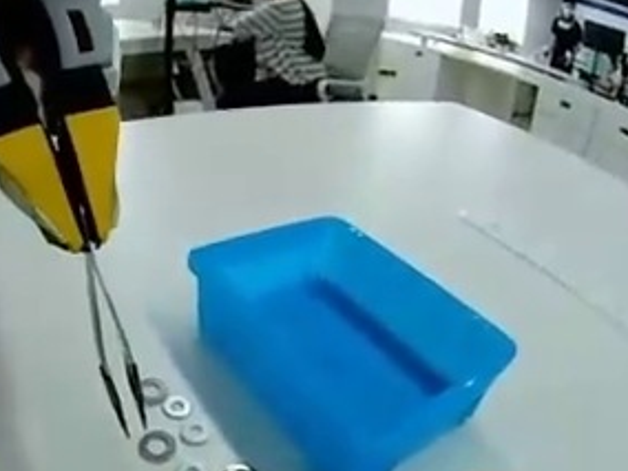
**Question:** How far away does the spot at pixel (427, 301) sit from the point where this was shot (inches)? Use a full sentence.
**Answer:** The distance from the camera to the spot at pixel (427, 301) comes out to 11.1 inches.

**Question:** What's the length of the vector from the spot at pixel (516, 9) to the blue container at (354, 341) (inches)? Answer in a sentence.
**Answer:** The direct distance between the spot at pixel (516, 9) and the blue container at (354, 341) works out to 264.5 inches.

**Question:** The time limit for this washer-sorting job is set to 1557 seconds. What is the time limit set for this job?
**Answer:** 1557 seconds.

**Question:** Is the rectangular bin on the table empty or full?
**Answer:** It is empty.

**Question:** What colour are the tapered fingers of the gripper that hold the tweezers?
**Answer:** The tapered fingers are yellow and black.

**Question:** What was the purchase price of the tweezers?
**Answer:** The purchase price of the tweezers cannot be determined from the photo.

